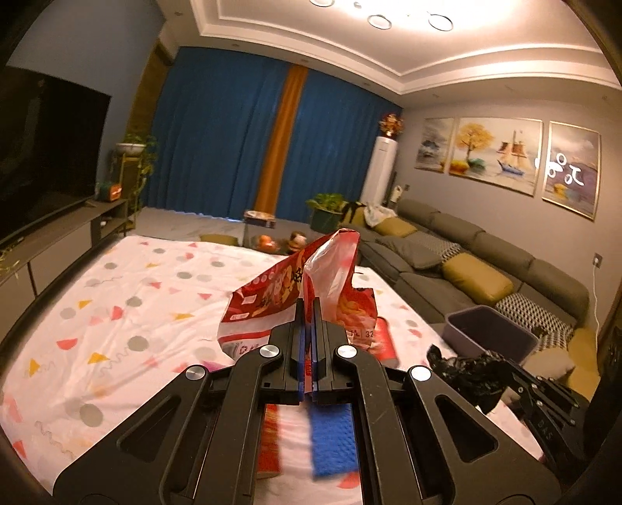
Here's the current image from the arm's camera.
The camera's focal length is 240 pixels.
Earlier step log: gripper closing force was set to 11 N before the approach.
Depth check: which is nearer the camera, the patterned tablecloth at (128, 303) or the spot at (372, 221)?
Answer:
the patterned tablecloth at (128, 303)
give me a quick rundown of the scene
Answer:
A black gripper is reaching over a surface covered in a white sheet with colourful shapes, with a red and white bag right at its jaws. Behind it is a living room with a long grey sofa, yellow cushions and framed pictures on the right, and a TV on the left. Blue curtains with an orange strip cover the far wall.
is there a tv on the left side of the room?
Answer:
Yes, there's a large dark TV above the low cabinet on the left.
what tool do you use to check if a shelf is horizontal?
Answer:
A spirit level
Judging by depth only, is the spot at (303, 97) nearer to the viewer than the spot at (150, 301)?
Answer:
no
What is the distance between the camera and the spot at (434, 112)? I need it in centimetres.
Answer:
258 cm
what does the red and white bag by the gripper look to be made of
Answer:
Thin, crinkly plastic
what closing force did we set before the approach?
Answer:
11 N
